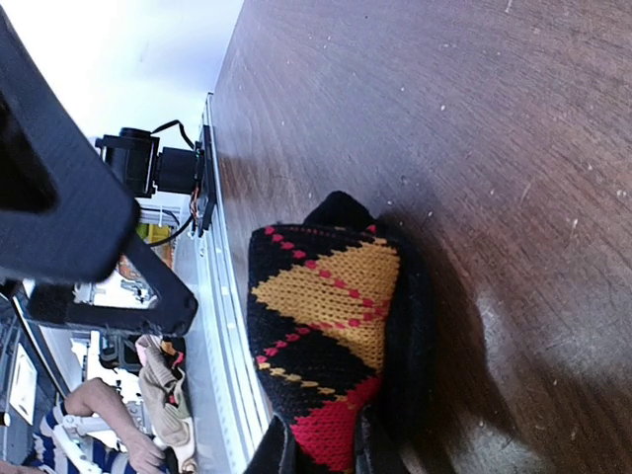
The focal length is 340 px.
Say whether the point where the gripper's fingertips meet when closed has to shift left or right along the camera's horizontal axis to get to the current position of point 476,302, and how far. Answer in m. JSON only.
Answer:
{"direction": "right", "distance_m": 0.038}

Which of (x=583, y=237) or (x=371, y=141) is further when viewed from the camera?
(x=371, y=141)

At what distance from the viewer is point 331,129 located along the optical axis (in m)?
0.150

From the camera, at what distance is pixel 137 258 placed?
11.4cm

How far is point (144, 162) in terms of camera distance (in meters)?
0.375

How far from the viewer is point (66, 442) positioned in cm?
65.3

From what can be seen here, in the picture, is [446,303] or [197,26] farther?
[197,26]

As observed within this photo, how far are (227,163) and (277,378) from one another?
300 millimetres

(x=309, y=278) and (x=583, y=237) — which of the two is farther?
(x=309, y=278)

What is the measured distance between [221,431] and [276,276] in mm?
291

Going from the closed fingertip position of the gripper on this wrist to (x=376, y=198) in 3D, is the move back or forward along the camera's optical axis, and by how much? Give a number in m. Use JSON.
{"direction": "forward", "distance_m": 0.025}

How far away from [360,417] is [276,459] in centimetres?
2.2

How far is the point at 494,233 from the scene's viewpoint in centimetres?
7.5

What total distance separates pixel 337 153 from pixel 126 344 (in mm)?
2668

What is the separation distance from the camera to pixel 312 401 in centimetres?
6.9

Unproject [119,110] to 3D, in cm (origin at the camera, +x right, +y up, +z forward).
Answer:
(-38.5, 23.9, 53.3)

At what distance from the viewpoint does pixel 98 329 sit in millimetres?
102

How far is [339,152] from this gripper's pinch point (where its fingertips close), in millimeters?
103

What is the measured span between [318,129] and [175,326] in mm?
112

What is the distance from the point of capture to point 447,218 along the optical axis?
88 millimetres

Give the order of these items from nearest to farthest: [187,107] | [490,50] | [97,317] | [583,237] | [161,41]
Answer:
[583,237], [490,50], [97,317], [161,41], [187,107]

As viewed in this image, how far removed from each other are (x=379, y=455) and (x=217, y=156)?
384mm

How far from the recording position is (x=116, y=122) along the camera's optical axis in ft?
1.804

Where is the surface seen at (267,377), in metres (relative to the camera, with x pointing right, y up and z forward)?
(-0.013, -0.034, 0.075)

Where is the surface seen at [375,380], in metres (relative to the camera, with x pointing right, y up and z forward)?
(0.014, -0.036, 0.077)

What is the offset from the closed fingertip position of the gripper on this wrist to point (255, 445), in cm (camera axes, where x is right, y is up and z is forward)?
(-5.0, -10.0, 11.6)

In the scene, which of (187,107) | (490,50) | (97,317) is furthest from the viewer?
(187,107)
